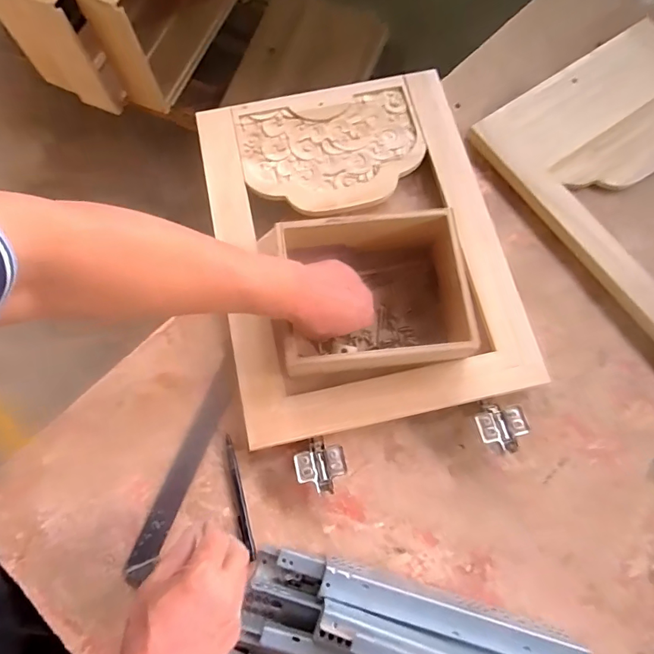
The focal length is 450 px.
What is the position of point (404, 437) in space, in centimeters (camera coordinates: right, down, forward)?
(9.3, 13.3, 53.9)

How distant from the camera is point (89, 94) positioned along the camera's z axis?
4.655 feet

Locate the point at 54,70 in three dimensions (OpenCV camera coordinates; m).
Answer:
(-0.826, -0.779, 1.361)

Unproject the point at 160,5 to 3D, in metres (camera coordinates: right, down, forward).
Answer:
(-0.565, -1.091, 1.520)

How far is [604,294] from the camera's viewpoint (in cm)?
58.7

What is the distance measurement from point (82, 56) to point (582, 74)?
1294 mm

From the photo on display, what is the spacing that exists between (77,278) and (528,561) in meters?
0.526

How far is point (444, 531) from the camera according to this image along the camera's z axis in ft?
1.678

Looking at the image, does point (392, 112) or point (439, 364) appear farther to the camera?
point (392, 112)

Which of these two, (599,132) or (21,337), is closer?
(599,132)

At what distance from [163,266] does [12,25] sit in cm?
145.5

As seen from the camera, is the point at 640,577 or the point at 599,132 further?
the point at 599,132

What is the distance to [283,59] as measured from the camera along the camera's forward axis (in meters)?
1.507

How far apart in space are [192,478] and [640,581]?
51.4 centimetres

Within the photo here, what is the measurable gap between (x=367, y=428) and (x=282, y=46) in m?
1.443

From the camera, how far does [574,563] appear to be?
0.495 metres

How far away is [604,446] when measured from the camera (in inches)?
21.03

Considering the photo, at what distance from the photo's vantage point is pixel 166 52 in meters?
1.530

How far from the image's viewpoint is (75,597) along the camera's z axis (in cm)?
48.9

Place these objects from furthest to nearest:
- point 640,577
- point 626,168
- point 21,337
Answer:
1. point 21,337
2. point 626,168
3. point 640,577

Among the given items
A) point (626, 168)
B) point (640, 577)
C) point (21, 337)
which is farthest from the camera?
point (21, 337)

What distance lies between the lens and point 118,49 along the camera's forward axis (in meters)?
1.233

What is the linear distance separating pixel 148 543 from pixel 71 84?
4.797 ft
